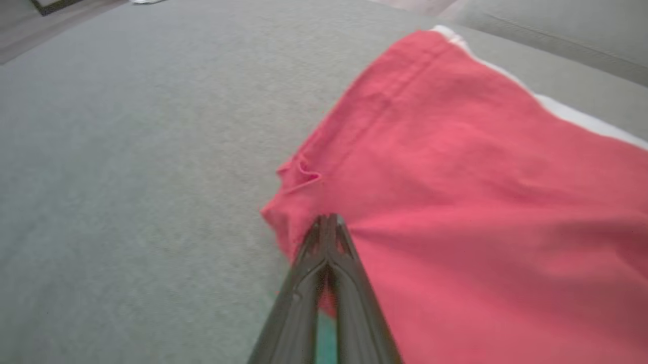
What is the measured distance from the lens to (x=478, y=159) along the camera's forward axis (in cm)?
10.0

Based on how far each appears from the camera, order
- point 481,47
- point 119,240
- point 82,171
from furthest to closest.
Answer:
1. point 481,47
2. point 82,171
3. point 119,240

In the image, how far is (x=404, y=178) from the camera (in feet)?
0.330

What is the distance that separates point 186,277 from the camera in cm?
12.4

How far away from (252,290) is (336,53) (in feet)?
0.654

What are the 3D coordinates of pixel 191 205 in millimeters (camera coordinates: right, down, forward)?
(-76, 2, 142)

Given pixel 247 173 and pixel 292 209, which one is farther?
pixel 247 173

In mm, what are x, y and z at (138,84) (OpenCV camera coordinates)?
(-160, -101, 209)

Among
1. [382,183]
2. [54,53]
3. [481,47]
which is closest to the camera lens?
[382,183]

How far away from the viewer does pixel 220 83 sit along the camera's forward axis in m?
0.198

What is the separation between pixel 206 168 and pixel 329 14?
22.5 cm

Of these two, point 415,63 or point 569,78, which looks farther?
point 569,78

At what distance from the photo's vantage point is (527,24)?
0.344 m

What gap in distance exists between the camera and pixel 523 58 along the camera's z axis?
0.693 ft

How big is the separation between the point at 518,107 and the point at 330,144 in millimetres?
88

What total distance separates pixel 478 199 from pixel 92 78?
327 mm

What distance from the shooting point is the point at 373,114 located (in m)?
0.112

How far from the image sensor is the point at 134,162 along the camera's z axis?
0.537 feet

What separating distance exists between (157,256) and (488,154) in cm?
16.5

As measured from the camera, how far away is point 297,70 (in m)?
0.200

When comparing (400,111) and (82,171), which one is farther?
(82,171)

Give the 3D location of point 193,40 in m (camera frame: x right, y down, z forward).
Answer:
(-0.130, -0.162, 0.242)

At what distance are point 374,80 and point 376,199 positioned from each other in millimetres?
58
